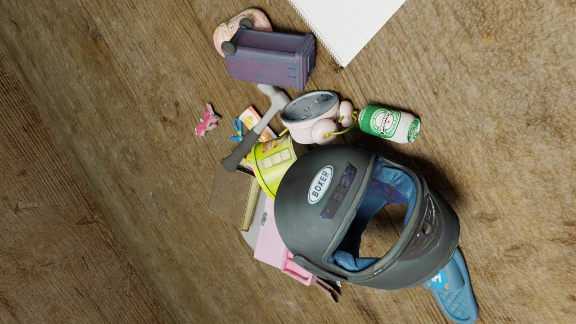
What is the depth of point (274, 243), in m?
0.977
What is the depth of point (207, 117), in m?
1.127
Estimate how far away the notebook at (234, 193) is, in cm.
113.5
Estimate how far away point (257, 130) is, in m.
0.983
